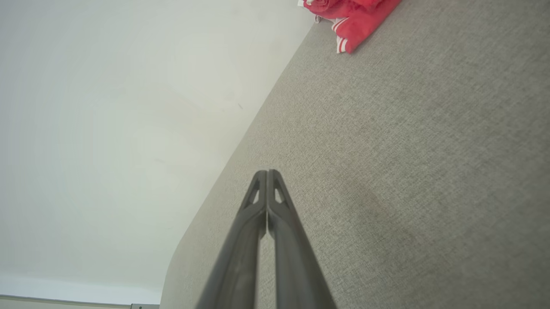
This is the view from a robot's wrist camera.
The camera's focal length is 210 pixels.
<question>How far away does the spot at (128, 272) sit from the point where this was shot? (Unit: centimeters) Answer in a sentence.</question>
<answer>The depth is 87.0 centimetres.</answer>
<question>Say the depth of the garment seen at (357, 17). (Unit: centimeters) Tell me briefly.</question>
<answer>20.9 centimetres or so.</answer>
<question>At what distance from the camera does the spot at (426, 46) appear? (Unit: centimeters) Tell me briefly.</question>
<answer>15.9 centimetres or so.</answer>
